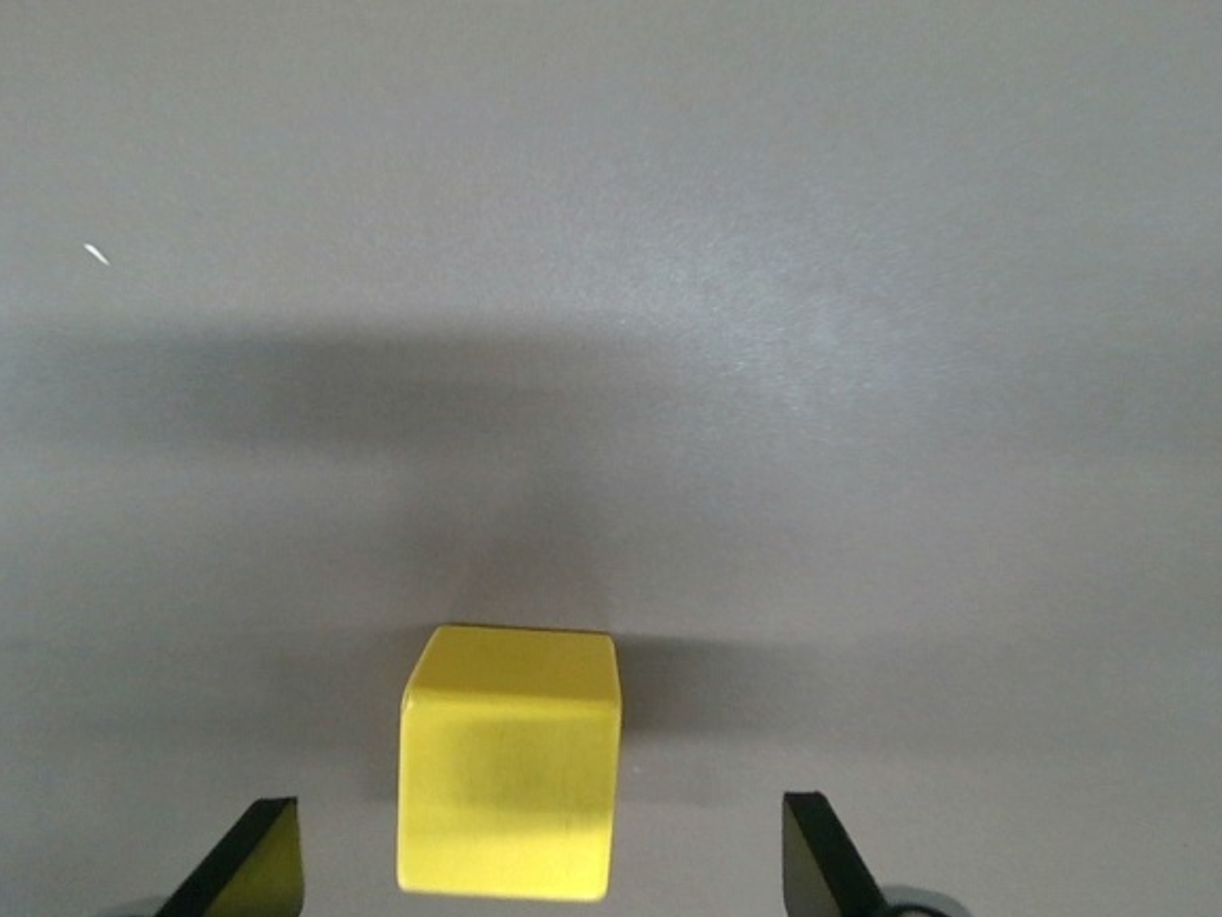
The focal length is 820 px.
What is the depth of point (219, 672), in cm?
22.4
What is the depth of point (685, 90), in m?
0.201
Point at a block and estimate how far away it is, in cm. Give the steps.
Location: (509, 763)
Endpoints: (502, 898), (515, 628)
Span in pixels = √((515 - 502)² + (898 - 628)²) = 270 px
Physical span ≈ 6.6 cm
Distance = focal length × physical span / span in pixels = 820 × 6.6 / 270 = 20.0 cm
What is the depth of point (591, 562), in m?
0.222
